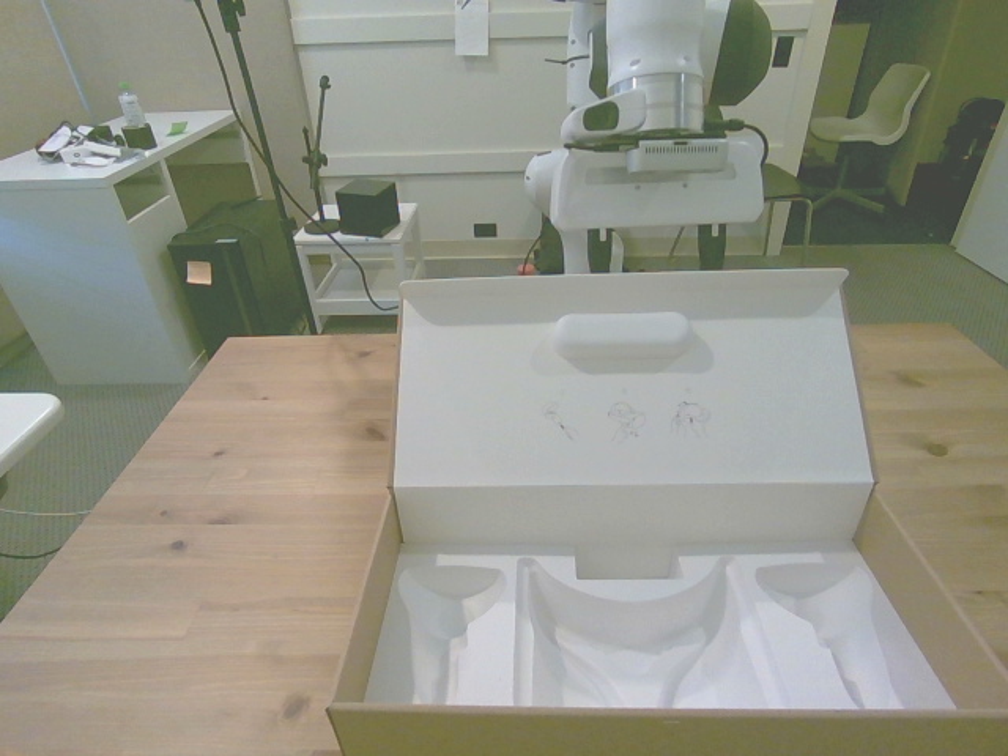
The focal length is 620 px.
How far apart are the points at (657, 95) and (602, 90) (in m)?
0.11
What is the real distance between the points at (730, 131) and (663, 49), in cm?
10.3
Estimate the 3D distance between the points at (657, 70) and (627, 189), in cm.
10.0
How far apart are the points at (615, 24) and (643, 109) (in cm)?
8.2
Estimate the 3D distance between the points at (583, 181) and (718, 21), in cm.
21.4
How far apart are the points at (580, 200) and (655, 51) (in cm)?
13.7
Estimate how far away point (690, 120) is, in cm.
54.1
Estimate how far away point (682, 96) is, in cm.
53.4
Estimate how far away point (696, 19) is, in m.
0.53
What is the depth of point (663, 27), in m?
0.52
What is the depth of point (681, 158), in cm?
56.7
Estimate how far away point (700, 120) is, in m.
0.55
